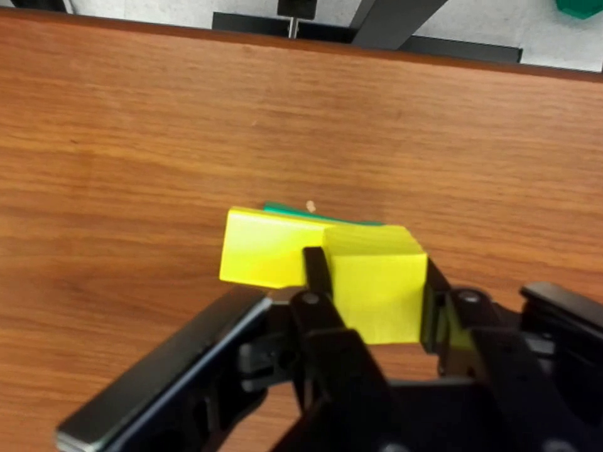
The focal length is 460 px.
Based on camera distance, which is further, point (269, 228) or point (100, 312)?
point (100, 312)

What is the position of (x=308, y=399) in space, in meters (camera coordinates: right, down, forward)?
(0.001, 0.040, 0.107)

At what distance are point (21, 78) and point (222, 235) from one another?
0.123m

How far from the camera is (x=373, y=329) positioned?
0.147 meters

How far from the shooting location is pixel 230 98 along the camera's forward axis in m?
0.224

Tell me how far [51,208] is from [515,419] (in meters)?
0.223

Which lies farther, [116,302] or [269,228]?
[116,302]

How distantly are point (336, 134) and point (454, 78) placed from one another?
0.062 m

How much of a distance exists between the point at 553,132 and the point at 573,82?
0.083 ft

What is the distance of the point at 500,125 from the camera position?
0.749ft

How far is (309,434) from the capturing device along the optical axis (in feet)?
0.273

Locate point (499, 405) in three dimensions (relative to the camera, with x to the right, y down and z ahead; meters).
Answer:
(0.035, 0.032, 0.082)

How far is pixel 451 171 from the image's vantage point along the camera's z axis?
230 mm

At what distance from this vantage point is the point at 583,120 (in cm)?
22.9

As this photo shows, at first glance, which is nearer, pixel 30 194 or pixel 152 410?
pixel 152 410

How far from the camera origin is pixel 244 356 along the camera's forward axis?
0.368 ft

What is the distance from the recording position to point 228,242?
7.15 inches

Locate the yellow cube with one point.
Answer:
[380, 299]
